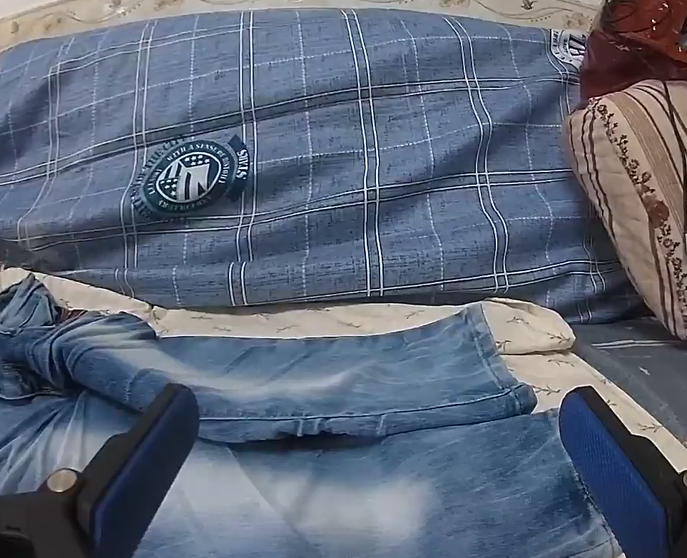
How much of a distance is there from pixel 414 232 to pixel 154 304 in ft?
1.105

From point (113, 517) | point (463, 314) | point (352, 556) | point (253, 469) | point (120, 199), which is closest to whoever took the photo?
point (113, 517)

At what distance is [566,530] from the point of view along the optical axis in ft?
0.688

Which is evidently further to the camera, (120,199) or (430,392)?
(120,199)

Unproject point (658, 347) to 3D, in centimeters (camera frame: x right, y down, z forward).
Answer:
(37.6, 8.8, 42.5)

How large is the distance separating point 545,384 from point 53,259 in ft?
1.976

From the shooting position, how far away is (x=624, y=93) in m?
0.401

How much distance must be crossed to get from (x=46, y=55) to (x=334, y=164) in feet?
1.691

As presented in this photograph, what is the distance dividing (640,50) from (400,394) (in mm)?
501

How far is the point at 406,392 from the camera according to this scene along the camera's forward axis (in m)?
0.336

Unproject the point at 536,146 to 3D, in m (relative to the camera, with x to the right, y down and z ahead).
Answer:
(0.272, -0.186, 0.557)

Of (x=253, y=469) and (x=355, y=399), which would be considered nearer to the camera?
(x=253, y=469)

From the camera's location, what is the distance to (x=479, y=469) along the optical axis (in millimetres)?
261

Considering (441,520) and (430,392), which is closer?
(441,520)

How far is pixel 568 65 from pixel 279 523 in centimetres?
69.8

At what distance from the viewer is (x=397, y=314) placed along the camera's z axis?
480mm

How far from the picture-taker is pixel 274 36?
544 mm

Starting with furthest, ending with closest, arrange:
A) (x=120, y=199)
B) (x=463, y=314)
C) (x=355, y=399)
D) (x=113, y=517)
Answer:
(x=120, y=199) → (x=463, y=314) → (x=355, y=399) → (x=113, y=517)

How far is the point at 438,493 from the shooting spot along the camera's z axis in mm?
251

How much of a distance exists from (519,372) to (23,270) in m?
0.632

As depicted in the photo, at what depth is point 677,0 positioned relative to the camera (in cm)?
38.9

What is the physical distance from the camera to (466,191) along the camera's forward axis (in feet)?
1.786

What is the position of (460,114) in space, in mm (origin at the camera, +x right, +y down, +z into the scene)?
(155, -220, 543)
